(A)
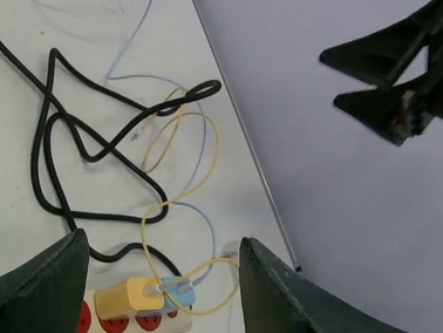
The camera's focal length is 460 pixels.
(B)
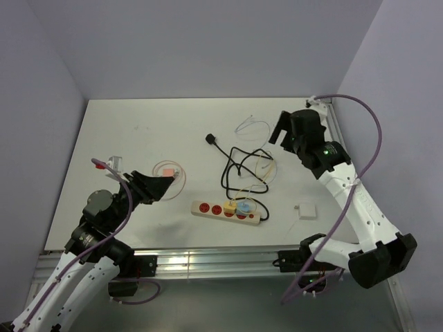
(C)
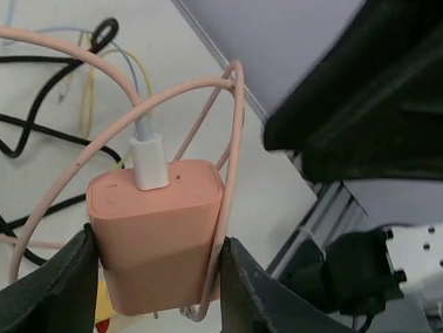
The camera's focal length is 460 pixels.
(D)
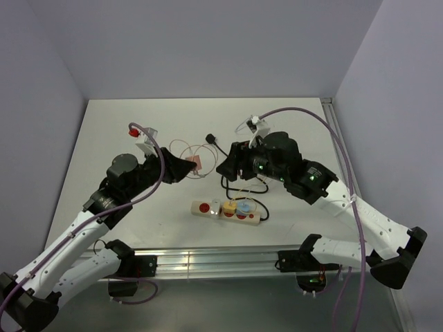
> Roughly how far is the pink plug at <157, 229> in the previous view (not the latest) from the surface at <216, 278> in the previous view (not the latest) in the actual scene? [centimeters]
Around 2.8 centimeters, point to point.
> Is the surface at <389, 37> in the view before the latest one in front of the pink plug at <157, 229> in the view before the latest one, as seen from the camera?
nope
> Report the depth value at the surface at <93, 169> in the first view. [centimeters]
Maybe 49.6 centimeters.
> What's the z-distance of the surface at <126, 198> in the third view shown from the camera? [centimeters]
It's about 13.9 centimeters away.
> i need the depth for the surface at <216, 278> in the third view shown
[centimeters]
15.0 centimeters or so.
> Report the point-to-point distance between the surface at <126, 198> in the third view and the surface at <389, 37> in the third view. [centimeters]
~10.8 centimeters
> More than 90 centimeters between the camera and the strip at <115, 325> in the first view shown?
nope
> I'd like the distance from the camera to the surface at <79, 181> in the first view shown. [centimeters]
47.1 centimeters or so.
